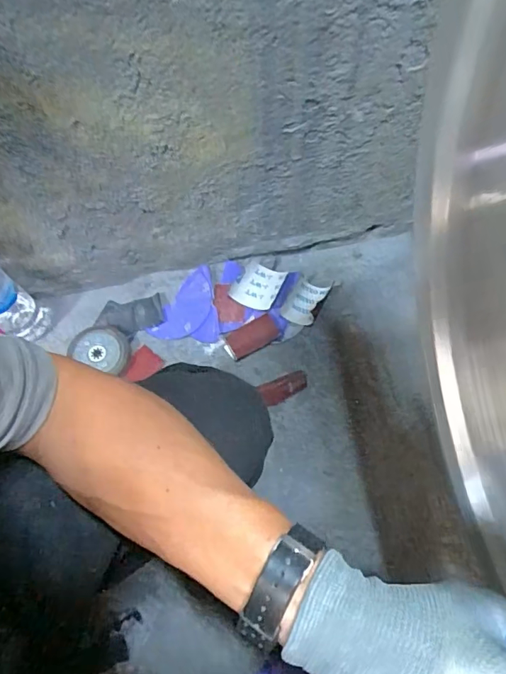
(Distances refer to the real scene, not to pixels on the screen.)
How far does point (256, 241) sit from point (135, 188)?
0.248 metres

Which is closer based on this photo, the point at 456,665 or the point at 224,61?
the point at 456,665

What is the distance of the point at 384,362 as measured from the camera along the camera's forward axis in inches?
34.15

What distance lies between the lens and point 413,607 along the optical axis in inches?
9.88

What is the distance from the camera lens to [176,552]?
0.991 ft

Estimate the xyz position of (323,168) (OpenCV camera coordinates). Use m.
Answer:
(0.110, -0.263, 0.758)

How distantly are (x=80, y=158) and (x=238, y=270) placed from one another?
357 millimetres

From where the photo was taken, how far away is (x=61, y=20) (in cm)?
49.4

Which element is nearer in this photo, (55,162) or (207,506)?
(207,506)

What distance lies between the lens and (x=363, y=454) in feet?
2.665

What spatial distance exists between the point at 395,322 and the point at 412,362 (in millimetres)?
81

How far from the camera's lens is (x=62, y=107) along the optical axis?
576mm

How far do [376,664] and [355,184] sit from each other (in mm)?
713

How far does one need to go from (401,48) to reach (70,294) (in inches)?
26.15

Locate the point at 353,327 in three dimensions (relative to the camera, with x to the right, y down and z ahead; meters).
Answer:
(0.186, -0.018, 0.895)

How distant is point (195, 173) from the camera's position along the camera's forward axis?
70.5cm

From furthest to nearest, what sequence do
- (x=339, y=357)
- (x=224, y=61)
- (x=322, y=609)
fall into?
(x=339, y=357)
(x=224, y=61)
(x=322, y=609)

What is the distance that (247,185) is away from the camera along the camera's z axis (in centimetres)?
75.2

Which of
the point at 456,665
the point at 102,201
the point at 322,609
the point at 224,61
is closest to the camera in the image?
the point at 456,665

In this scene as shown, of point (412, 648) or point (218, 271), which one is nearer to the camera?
point (412, 648)

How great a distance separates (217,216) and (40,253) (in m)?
0.298

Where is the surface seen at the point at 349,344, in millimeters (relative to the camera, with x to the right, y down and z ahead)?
(173, 13, 878)

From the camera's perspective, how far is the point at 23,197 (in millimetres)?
690
